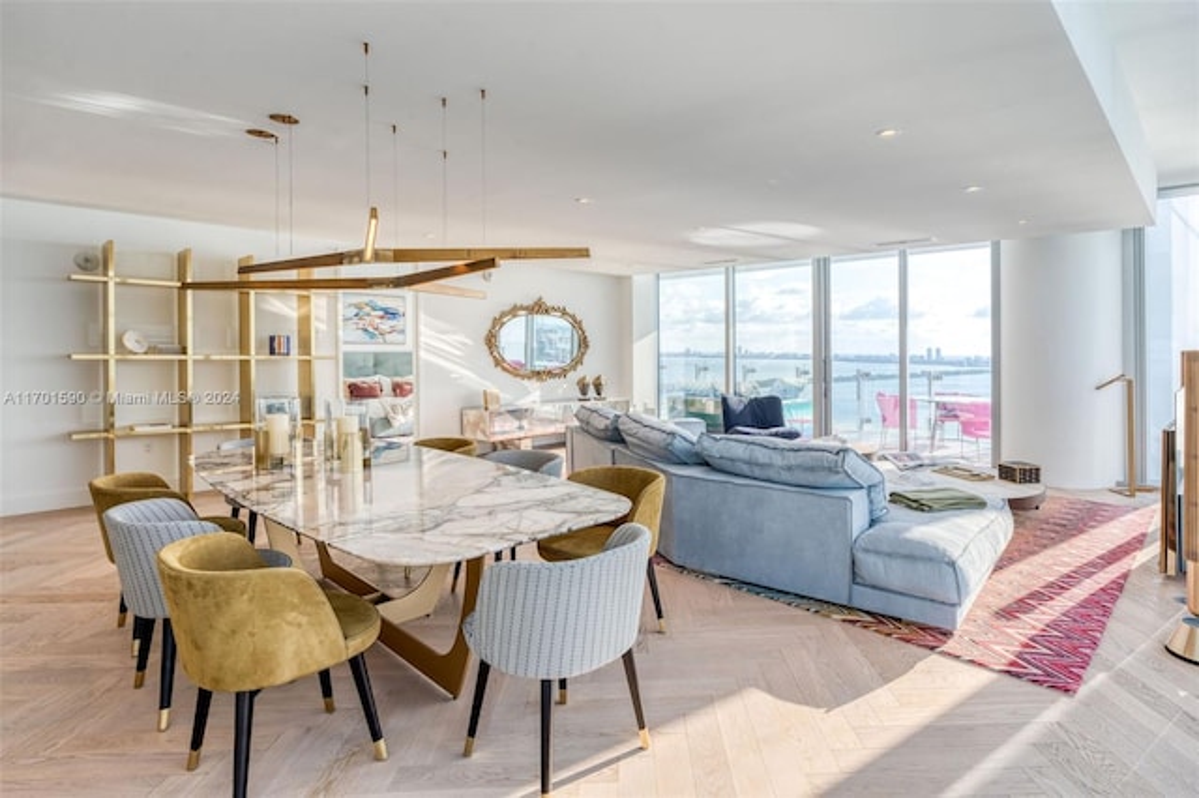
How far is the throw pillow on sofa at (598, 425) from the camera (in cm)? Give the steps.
Opposite edges: (573, 415), (619, 429)
True size ≈ 34.0 cm
Size in pixels = √((619 - 573)² + (429 - 415)²) = 48 px
Focal length ≈ 680 px
Distance = focal length × true size / size in pixels = 680 × 34.0 / 48 = 481.7 cm
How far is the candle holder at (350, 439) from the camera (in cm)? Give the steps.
Opposite edges: (344, 400), (349, 471)
True size ≈ 34.6 cm
Size in pixels = √((349 - 344)² + (471 - 400)²) = 71 px
Distance = focal length × true size / size in pixels = 680 × 34.6 / 71 = 331.4 cm
